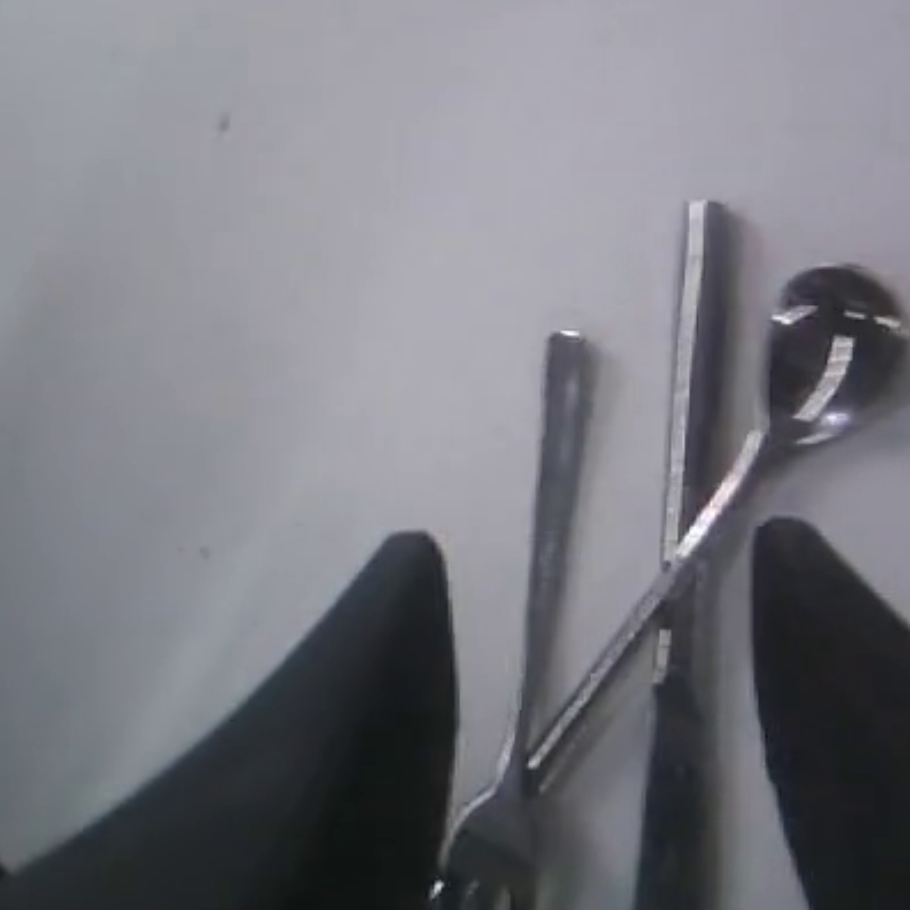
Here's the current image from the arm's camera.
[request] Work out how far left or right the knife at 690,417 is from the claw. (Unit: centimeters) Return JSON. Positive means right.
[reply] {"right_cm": 3.0}
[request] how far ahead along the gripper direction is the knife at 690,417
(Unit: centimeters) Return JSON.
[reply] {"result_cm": 15.5}
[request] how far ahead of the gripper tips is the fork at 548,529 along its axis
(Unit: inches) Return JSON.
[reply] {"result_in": 6.1}
